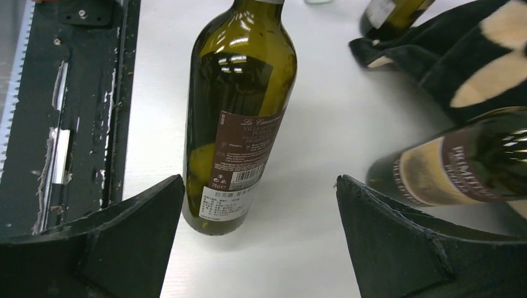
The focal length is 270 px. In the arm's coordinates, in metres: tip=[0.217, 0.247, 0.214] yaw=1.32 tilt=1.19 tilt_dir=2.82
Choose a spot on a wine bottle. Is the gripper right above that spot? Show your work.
Wine bottle: pixel (388, 17)
Going straight down, the gripper lands at: (244, 199)
Offset right in the picture: about 0.211 m
Offset up in the picture: about 0.272 m
Picture right, in the arm's axes = (cos(yaw), sin(yaw)) = (cos(1.32), sin(1.32)) = (0.248, 0.969)
Picture up, in the arm's axes = (-sin(yaw), cos(yaw)) = (-0.969, 0.248)
Move = offset right * picture right + offset up * picture up = 0.211 * (0.248, 0.969) + 0.272 * (-0.969, 0.248) = (-0.211, 0.272) m
Target = tip + move = (0.217, 0.247) + (-0.211, 0.272) = (0.006, 0.519) m
Length of the move = sqrt((-0.211)^2 + 0.272^2) = 0.344 m
Lined up (within 0.02 m)? 0.344 >= 0.02, so no
